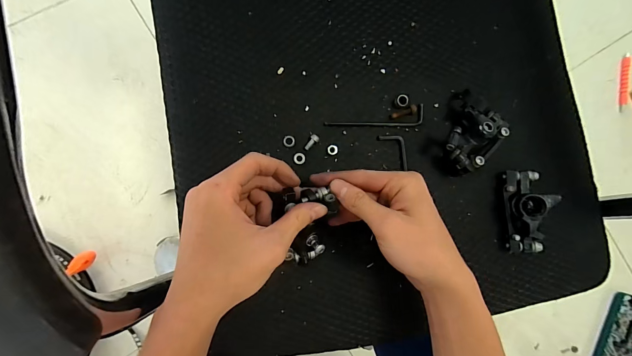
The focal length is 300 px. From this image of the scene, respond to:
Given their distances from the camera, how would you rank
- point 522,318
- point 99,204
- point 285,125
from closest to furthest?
point 285,125
point 99,204
point 522,318

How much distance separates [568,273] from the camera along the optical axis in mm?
337

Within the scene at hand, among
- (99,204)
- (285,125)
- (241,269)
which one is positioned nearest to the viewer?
(241,269)

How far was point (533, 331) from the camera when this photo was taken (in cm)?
85.0

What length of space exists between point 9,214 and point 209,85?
22.4 centimetres

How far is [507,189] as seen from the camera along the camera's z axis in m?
0.323

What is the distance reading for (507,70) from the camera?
0.339 meters

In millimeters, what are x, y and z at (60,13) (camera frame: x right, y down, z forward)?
(-606, -391, 715)

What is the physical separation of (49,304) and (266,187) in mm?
155

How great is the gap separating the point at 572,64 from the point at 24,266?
3.999ft

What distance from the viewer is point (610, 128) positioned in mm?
867

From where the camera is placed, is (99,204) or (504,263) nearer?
(504,263)

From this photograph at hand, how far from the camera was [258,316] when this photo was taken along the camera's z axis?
0.992 ft

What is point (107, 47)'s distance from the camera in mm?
715

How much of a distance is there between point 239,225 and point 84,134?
72.8 centimetres

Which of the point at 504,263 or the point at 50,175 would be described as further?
the point at 50,175

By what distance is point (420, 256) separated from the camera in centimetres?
22.0

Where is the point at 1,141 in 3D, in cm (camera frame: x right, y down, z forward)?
(-11.6, -1.4, 11.1)

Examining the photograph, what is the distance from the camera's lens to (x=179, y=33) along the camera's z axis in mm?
308

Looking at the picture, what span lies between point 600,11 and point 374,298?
45.72 inches

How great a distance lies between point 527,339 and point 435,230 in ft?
2.936

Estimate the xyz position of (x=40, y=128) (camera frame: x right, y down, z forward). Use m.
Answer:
(-0.667, -0.121, 0.730)

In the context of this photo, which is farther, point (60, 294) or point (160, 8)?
point (160, 8)
